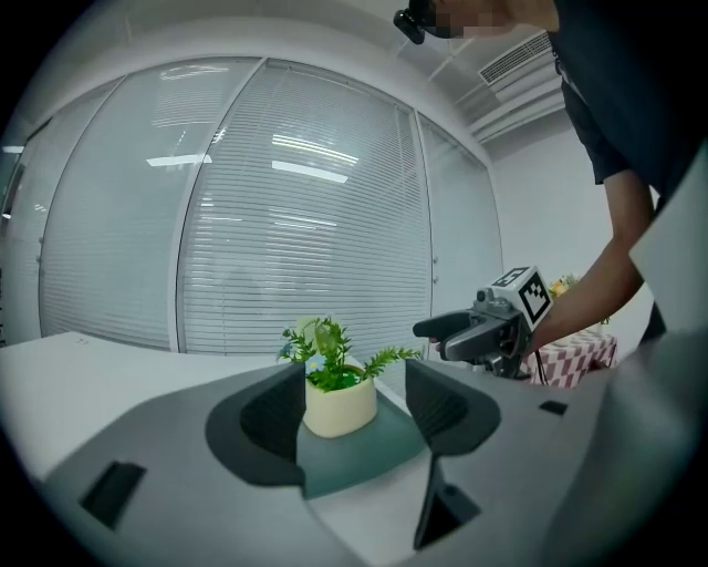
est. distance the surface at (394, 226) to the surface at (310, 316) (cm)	45
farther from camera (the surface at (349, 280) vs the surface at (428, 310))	surface at (428, 310)
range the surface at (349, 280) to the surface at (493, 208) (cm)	126
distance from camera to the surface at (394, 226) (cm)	61
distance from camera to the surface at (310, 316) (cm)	51
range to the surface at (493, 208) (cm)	96
